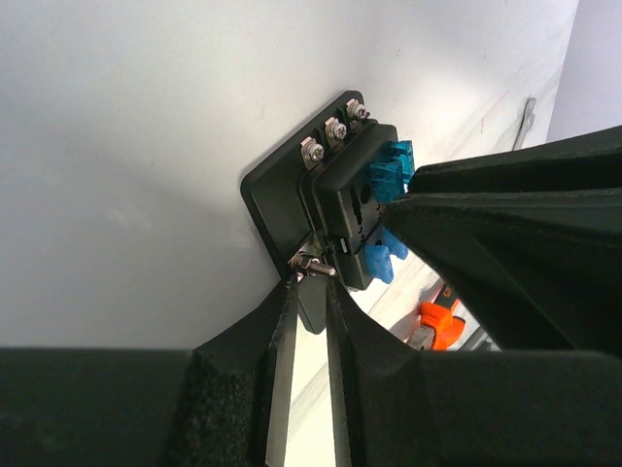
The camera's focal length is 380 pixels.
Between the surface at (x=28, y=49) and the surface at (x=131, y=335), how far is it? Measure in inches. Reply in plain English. The actual distance between the surface at (x=131, y=335) and the surface at (x=28, y=49) is close to 2.8 inches.
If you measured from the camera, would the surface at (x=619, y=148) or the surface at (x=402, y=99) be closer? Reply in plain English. Between the surface at (x=619, y=148) and the surface at (x=402, y=99), the one that comes first in depth is the surface at (x=619, y=148).
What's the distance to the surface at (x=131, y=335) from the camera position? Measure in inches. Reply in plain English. In this image, the depth of the surface at (x=131, y=335) is roughly 4.1 inches.
